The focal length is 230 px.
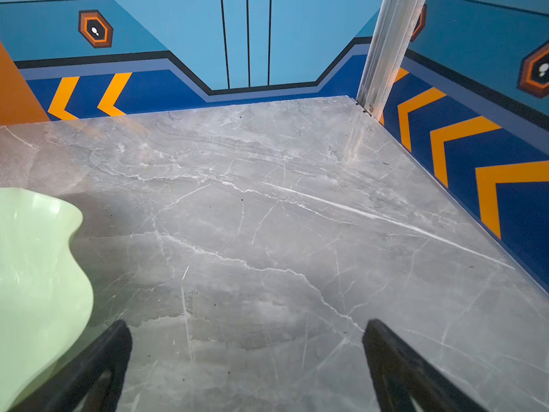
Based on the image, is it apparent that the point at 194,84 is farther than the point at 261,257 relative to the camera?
Yes

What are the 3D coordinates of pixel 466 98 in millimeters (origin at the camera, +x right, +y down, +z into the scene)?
(237, -127, 314)

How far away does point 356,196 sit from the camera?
0.869 ft

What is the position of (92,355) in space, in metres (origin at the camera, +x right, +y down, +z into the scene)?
(-0.057, 0.044, 0.068)

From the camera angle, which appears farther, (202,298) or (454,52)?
(454,52)

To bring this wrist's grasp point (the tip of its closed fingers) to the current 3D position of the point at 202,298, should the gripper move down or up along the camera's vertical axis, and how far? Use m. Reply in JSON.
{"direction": "down", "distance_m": 0.021}

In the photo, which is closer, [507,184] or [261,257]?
[261,257]

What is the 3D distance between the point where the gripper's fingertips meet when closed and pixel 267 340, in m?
0.082

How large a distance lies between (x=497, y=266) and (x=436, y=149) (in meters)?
0.196

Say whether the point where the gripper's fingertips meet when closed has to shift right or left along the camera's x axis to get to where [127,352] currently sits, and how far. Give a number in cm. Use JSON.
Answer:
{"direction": "left", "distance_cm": 4.7}

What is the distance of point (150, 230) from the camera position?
218 mm

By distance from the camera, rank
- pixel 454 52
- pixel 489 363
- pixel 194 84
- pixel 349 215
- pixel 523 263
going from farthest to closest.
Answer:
1. pixel 194 84
2. pixel 454 52
3. pixel 523 263
4. pixel 349 215
5. pixel 489 363

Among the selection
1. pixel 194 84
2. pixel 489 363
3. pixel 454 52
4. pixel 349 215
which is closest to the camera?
pixel 489 363

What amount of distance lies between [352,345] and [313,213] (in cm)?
11.3

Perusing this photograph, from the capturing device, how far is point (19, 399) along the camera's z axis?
0.332 ft

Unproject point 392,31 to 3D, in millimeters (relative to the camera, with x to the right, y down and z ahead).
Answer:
(185, -260, 383)

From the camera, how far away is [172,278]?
0.189 m

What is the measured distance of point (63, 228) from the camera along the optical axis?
0.147m

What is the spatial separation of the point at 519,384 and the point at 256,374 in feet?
0.538

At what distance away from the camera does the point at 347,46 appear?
0.409m

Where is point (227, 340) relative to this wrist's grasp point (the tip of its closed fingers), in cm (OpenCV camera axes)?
(-2.3, 4.1, 6.9)

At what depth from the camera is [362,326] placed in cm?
17.8

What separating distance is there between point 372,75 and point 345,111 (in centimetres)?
9.6

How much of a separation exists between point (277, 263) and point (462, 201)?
283 mm

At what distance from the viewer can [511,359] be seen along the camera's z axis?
0.569 feet

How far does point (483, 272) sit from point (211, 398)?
232 mm

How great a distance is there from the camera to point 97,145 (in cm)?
30.5
